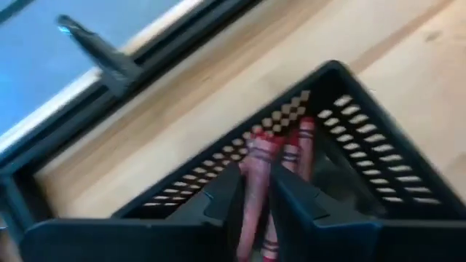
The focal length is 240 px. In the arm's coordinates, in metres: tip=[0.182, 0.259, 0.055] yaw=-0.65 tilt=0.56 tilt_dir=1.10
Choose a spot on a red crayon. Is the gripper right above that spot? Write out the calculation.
Red crayon: at (255, 182)
Going straight down, the gripper lands at: (258, 175)
Error right in the image: about -0.001 m
Error up in the image: about -0.005 m
Image right, in the arm's axes = (cos(yaw), sin(yaw)) = (cos(-0.65), sin(-0.65)) = (0.796, -0.605)
Image up, in the arm's axes = (-sin(yaw), cos(yaw)) = (0.605, 0.796)
Move = error right * image right + error up * image up = -0.001 * (0.796, -0.605) + (-0.005) * (0.605, 0.796) = (-0.004, -0.003) m
Goal = tip + move = (0.182, 0.259) + (-0.004, -0.003) = (0.178, 0.256) m
Length of the move = sqrt((-0.004)^2 + (-0.003)^2) = 0.005 m
Lined up (within 0.02 m)? 0.005 < 0.02, so yes
